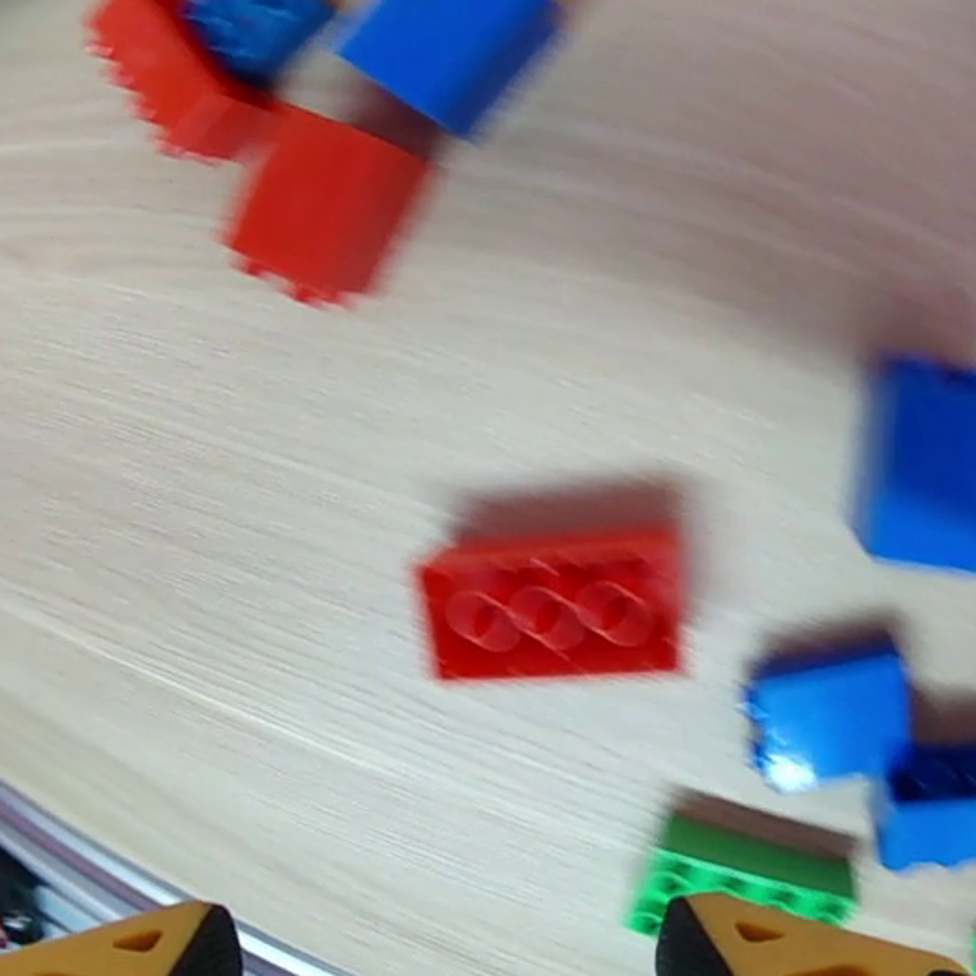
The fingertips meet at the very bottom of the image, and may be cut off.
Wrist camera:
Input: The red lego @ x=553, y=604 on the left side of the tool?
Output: No
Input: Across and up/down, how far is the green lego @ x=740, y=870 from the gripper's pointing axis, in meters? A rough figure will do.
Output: Right by 0.08 meters, down by 0.08 meters
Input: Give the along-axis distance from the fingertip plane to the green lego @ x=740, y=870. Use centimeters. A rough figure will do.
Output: About 7 centimeters
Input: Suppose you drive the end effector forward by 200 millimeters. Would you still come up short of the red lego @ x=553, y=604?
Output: No
